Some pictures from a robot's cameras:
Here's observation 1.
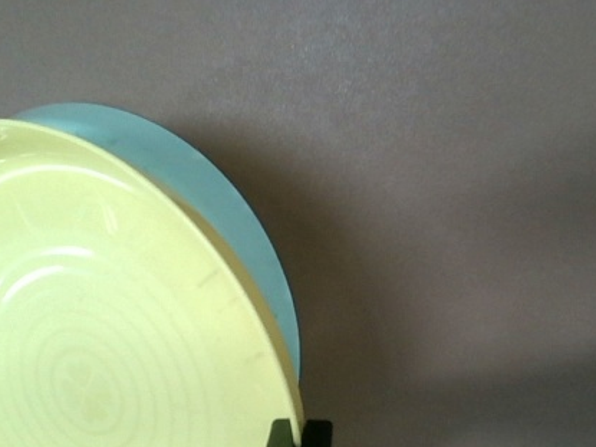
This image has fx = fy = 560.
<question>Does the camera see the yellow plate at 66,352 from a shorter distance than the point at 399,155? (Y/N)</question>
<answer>N</answer>
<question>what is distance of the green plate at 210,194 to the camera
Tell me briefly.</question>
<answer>The green plate at 210,194 sits 7.8 inches from the camera.</answer>
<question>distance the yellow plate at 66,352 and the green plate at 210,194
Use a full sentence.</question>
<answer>The green plate at 210,194 lies at a distance from the yellow plate at 66,352 of about 3.2 inches.</answer>
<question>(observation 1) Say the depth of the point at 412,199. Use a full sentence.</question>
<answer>Measured from the camera, the point at 412,199 is 7.1 inches away.</answer>
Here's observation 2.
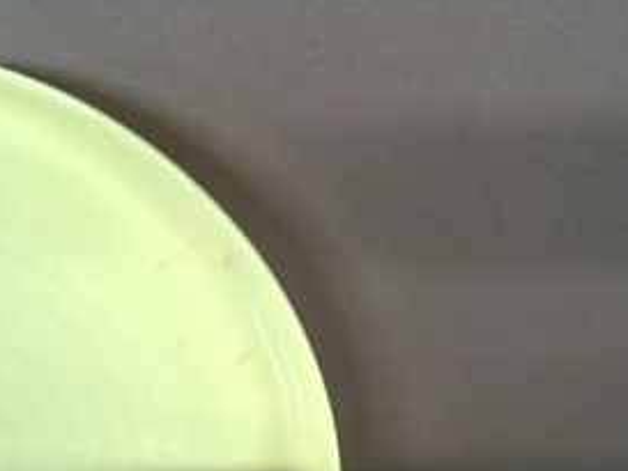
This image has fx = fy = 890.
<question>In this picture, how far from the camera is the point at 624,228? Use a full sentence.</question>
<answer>The distance between the camera and the point at 624,228 comes out to 7.4 inches.</answer>
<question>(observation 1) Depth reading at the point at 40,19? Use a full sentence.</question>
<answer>By my estimate, the point at 40,19 is 8.7 inches from the camera.</answer>
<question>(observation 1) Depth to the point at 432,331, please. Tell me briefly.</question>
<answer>The point at 432,331 sits 7.2 inches from the camera.</answer>
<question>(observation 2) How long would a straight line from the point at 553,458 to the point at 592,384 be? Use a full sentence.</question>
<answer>Between the point at 553,458 and the point at 592,384, the distance is 0.8 inches.</answer>
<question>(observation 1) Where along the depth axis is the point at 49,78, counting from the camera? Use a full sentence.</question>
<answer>The distance from the camera to the point at 49,78 is 8.9 inches.</answer>
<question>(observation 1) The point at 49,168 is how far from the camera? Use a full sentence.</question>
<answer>From the lens, the point at 49,168 is about 7.5 inches away.</answer>
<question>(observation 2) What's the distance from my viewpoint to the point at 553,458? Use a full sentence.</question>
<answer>The point at 553,458 lies at roughly 7.9 inches from the camera.</answer>
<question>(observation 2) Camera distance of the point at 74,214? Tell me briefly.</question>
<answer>The point at 74,214 is at a depth of 7.4 inches.</answer>
